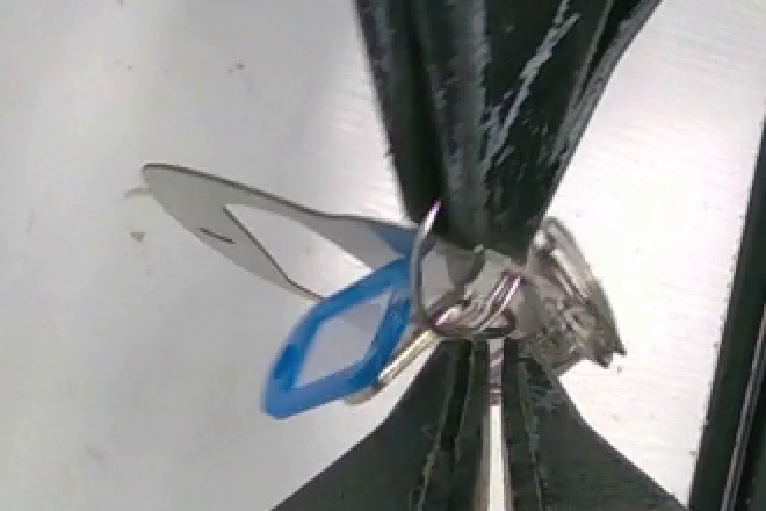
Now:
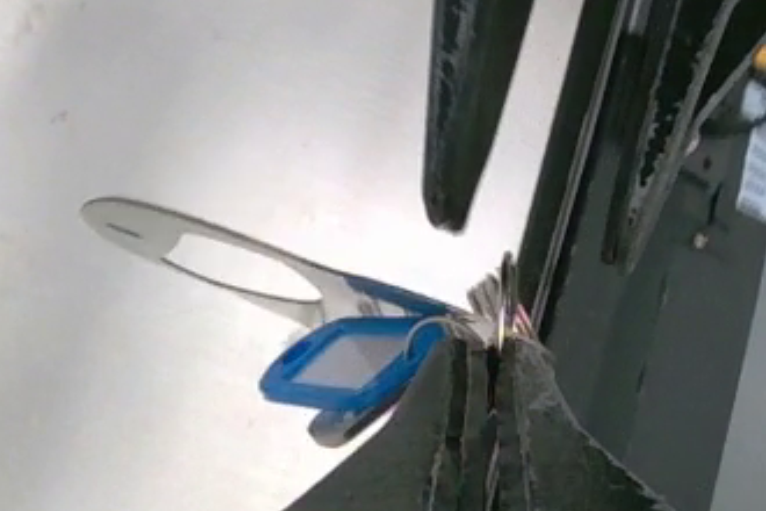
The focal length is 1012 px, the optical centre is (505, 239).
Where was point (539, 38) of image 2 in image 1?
out of view
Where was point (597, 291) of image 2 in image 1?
out of view
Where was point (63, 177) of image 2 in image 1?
[245, 131]
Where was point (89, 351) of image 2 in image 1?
[286, 308]
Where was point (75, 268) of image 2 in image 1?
[265, 222]
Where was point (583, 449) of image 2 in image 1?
on the gripper
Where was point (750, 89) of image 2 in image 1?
out of view
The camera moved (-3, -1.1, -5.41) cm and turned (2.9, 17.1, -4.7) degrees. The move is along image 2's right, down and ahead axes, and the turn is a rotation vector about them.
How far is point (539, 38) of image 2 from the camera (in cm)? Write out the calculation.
Same point in image 1: out of view, so can't triangulate
Depth by eye ≈ 51.2 cm
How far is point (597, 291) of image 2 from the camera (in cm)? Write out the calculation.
Same point in image 1: out of view, so can't triangulate
Depth by eye ≈ 52.2 cm
